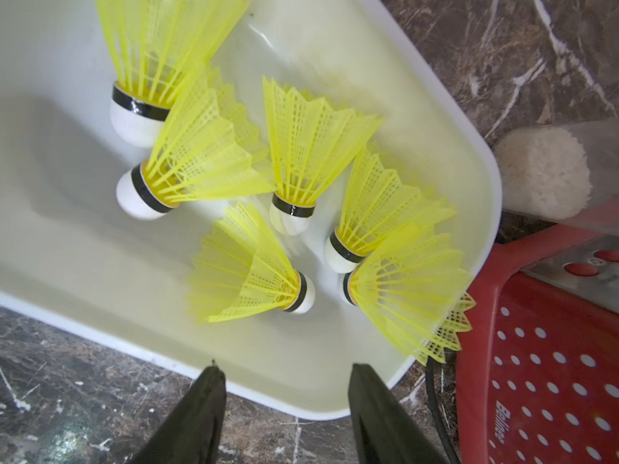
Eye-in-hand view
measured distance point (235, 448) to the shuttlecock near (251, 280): 6.8 inches.
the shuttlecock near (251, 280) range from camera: 5.4 inches.
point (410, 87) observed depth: 4.5 inches.
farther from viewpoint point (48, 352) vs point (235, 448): Point (235, 448).
